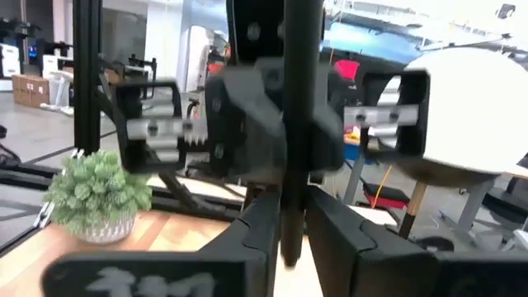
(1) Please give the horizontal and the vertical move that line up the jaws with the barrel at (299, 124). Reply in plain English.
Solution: 0.1 centimeters right and 3.1 centimeters up in the gripper's own frame.
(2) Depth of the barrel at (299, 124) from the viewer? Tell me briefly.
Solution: Looks like 9.4 centimeters.
